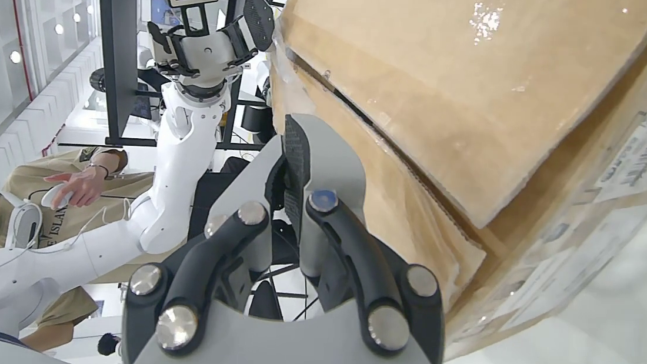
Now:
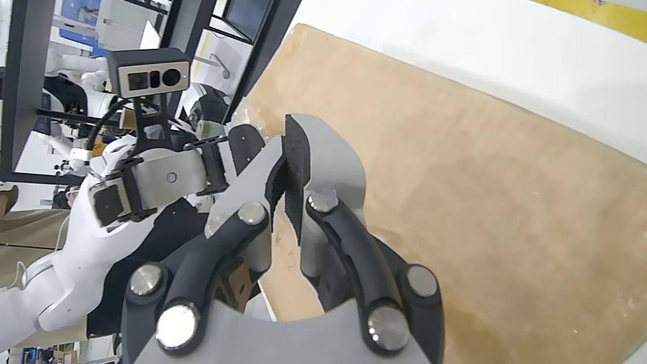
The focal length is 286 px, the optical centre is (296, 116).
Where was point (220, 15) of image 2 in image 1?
out of view
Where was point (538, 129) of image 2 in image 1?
out of view
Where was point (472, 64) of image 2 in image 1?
out of view
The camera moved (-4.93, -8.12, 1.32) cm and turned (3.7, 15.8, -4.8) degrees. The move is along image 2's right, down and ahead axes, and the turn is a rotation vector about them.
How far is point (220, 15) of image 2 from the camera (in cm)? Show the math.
Same point in image 1: out of view, so can't triangulate
Estimated depth ≈ 193.9 cm
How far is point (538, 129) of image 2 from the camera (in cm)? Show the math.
Same point in image 1: out of view, so can't triangulate
Estimated depth ≈ 12.1 cm
